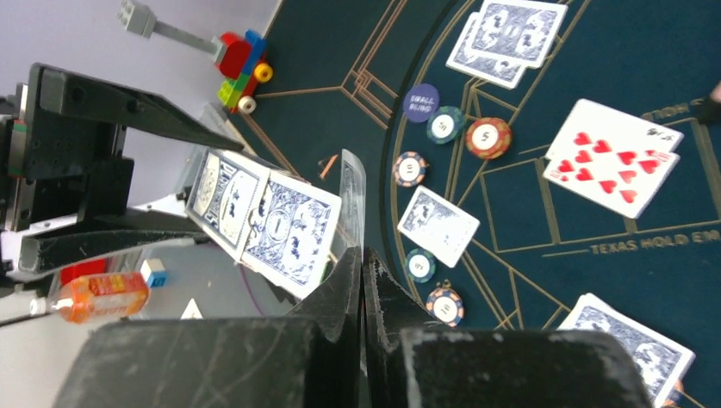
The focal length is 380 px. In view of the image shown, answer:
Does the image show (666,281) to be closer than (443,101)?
Yes

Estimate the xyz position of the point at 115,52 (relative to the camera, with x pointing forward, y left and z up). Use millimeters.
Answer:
(594, 387, 240)

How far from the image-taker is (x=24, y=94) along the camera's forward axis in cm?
19.9

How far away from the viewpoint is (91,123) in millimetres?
225

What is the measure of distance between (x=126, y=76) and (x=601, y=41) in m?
0.683

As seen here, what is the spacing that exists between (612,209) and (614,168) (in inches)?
1.50

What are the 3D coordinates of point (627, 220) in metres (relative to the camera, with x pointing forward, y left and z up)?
(0.332, -0.242, -0.015)

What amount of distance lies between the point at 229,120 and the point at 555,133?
566 mm

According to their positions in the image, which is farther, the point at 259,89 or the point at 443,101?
the point at 259,89

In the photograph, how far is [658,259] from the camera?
317mm

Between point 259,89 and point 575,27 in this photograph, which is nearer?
point 575,27

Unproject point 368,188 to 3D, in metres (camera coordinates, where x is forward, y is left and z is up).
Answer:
(0.511, -0.011, 0.020)

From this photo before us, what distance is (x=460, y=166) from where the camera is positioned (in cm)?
43.0

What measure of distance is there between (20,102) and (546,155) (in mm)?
408

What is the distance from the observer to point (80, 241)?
224 millimetres

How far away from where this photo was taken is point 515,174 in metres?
0.393

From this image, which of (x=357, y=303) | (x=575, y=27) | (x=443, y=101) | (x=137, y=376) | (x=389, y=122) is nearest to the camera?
(x=137, y=376)

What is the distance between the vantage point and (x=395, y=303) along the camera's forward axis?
0.088m

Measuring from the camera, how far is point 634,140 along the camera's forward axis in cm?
33.0

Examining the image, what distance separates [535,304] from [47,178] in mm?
409

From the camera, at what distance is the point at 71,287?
2.537 ft

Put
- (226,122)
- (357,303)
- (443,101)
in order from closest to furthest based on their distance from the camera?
(357,303)
(443,101)
(226,122)

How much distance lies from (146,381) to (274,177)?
8.62 inches
